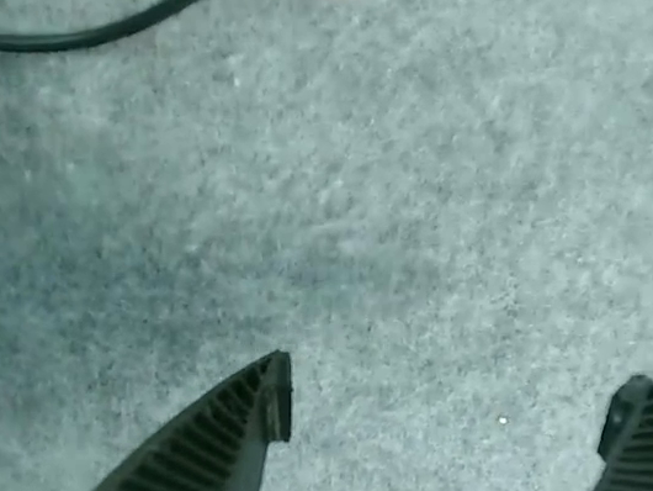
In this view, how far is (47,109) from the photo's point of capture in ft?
0.55

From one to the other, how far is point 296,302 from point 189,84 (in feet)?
0.24

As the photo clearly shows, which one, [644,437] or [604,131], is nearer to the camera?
[644,437]

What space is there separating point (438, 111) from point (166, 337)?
0.11 metres

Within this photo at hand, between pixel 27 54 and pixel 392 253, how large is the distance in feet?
0.41

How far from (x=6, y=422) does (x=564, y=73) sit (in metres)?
0.20

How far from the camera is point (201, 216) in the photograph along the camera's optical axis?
0.17 meters

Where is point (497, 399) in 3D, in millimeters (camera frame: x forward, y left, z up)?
(170, -53, -48)

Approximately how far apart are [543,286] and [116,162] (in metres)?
0.14

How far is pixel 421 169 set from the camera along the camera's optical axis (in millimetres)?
174

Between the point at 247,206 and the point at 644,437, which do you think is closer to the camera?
the point at 644,437

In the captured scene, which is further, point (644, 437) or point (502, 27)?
point (502, 27)

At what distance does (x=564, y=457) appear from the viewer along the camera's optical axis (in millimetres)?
171

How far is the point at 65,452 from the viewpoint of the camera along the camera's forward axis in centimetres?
15.9

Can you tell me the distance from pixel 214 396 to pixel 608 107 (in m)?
0.15

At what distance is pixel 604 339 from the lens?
0.17 metres

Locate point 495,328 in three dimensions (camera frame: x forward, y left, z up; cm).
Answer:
(17.2, -5.3, -2.6)

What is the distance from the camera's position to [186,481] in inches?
3.41

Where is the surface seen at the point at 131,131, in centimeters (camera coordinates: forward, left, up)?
(16.9, 5.8, 3.4)

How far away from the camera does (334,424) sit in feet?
0.55

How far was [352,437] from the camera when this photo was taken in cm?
16.6
